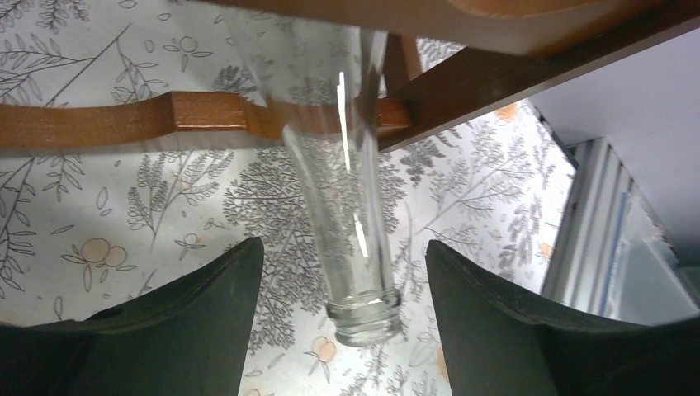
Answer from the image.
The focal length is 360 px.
What's the camera's distance to pixel x=97, y=173, in mm?
152

What's the camera's distance to pixel x=39, y=176, in mm?
142

What's the camera's distance to pixel x=130, y=49, in mm?
165

What's the camera's distance to pixel x=243, y=172, in mm?
187

